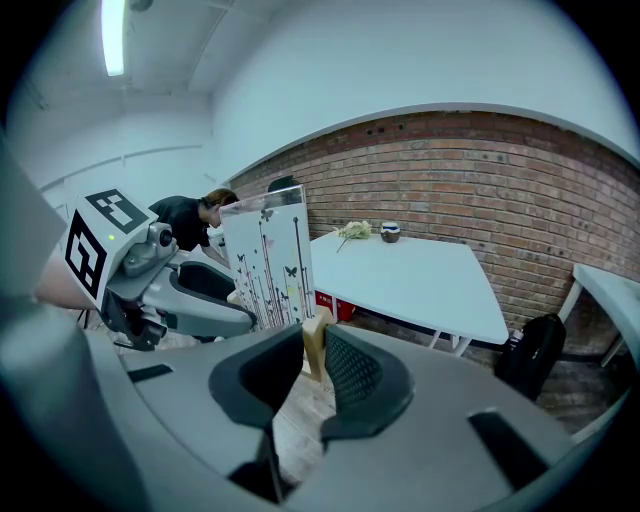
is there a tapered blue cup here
no

